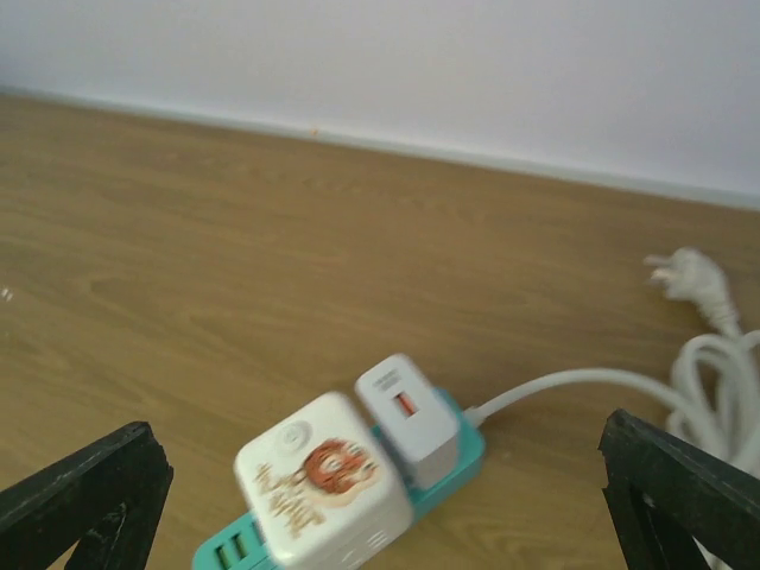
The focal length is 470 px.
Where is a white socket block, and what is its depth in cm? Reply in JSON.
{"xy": [323, 487], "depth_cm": 18.5}
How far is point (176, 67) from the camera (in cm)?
51.6
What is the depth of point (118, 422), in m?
0.316
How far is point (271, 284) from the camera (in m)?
0.372
